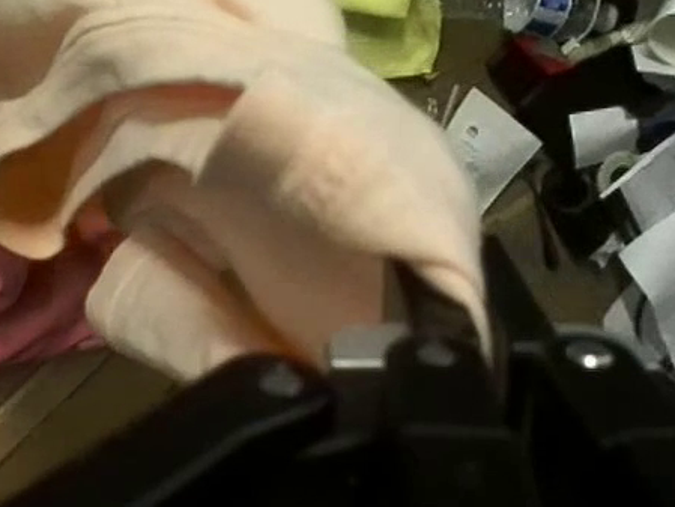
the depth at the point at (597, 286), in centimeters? 122 cm
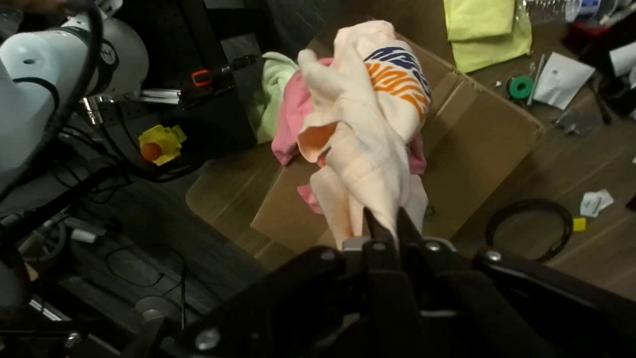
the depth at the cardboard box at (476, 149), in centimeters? 64 cm
